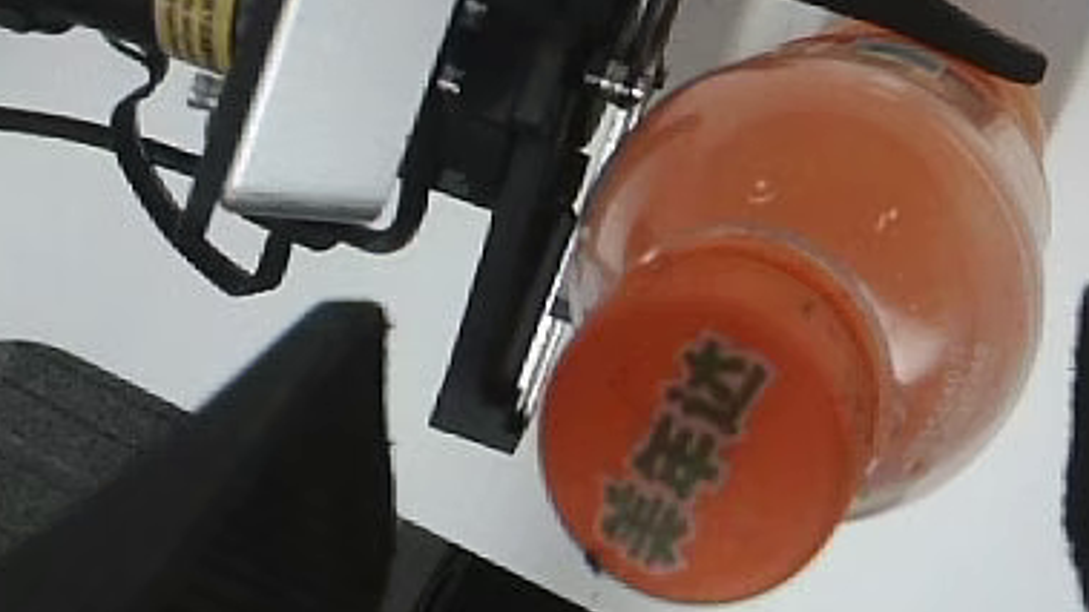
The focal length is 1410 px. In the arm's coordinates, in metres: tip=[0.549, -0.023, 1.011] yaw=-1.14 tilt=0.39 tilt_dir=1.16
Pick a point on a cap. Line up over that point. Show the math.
Cap: at (708, 455)
Where the gripper would land: (733, 404)
Gap right in the picture ≈ -0.002 m
Gap up in the picture ≈ -0.005 m
Picture right, in the arm's axes = (cos(yaw), sin(yaw)) = (cos(-1.14), sin(-1.14)) = (0.418, -0.909)
Picture up, in the arm's axes = (-sin(yaw), cos(yaw)) = (0.909, 0.418)
Move = gap right × picture right + gap up × picture up = -0.002 × (0.418, -0.909) + (-0.005) × (0.909, 0.418) = (-0.005, 0.000) m
Target = tip + move = (0.549, -0.023) + (-0.005, 0.000) = (0.544, -0.023) m
Distance to move = √((-0.005)² + 0.000²) = 0.005 m
Lined up before moving (within 0.02 m)? 0.005 < 0.02, so yes
